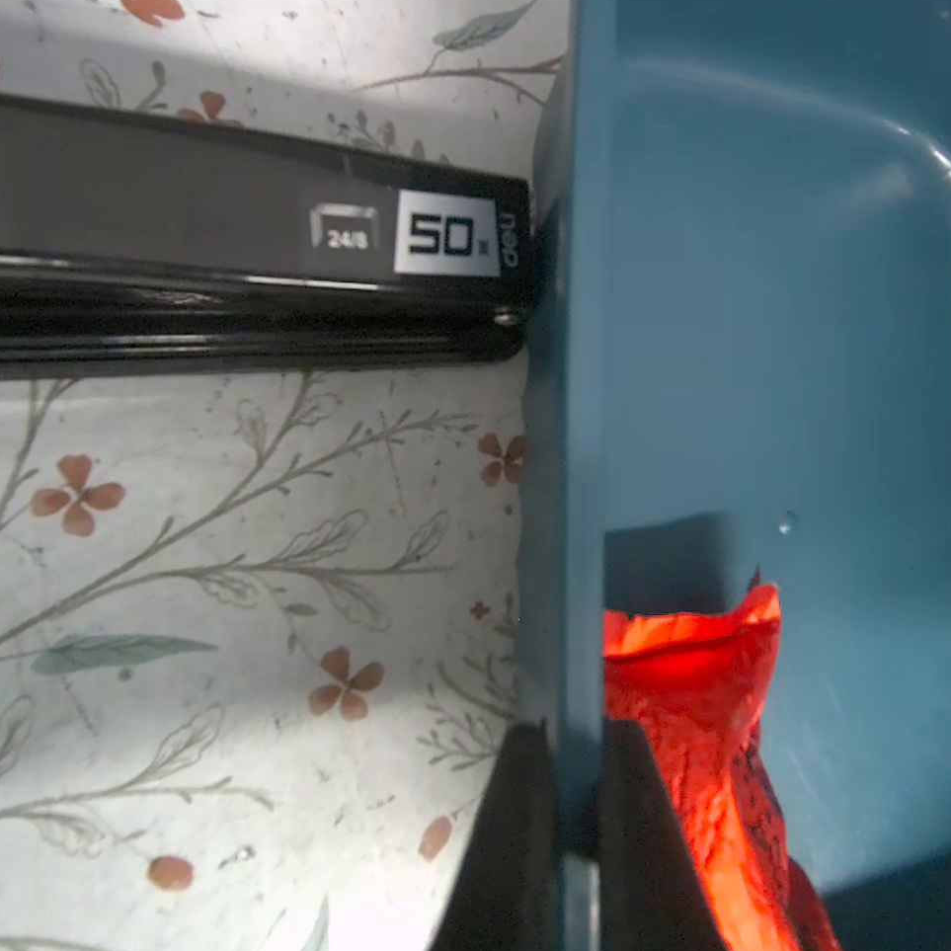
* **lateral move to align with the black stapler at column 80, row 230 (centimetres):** left 6.7
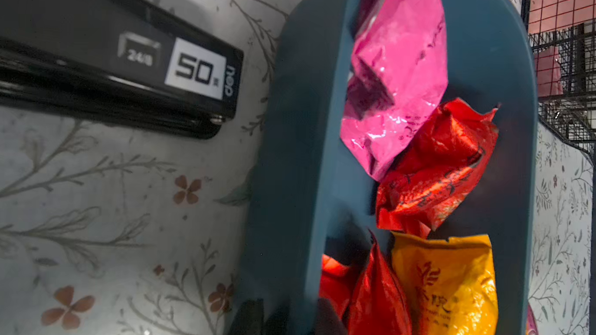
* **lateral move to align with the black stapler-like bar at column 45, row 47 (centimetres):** left 5.3
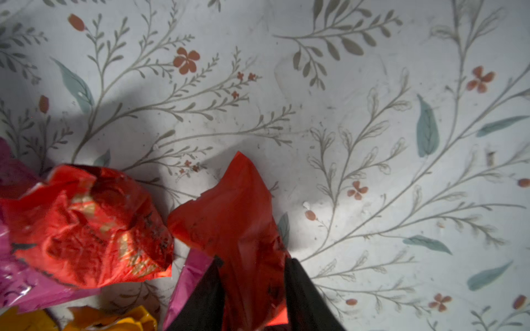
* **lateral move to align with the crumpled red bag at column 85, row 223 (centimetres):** left 8.1
